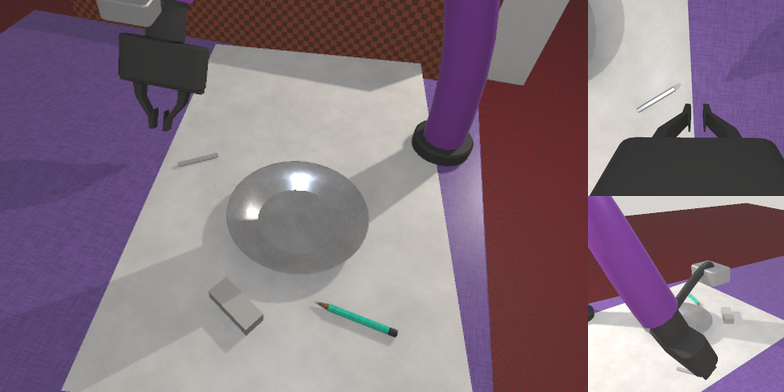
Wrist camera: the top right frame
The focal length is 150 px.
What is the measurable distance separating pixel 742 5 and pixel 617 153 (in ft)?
0.78

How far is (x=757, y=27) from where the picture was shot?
0.21 m

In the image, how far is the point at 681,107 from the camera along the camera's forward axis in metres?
0.21

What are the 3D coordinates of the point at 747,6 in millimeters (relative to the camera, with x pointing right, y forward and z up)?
(88, 212, 131)

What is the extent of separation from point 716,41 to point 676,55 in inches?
2.41

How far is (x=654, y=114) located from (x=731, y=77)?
0.397 ft

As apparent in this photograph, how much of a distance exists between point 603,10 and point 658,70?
10.9 centimetres

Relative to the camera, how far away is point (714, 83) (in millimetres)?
214

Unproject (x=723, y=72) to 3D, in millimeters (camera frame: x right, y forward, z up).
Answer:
(54, 214, 36)

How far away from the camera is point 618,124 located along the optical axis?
0.704 feet

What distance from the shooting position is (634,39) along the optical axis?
0.698 ft

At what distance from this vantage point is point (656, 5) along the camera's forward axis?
0.21 metres

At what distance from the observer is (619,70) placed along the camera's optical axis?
21.3 centimetres

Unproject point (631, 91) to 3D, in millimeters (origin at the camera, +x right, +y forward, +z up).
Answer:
(-75, 214, 9)

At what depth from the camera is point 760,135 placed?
0.21m

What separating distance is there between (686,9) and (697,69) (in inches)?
3.39

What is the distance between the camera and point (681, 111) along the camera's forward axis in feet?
0.70
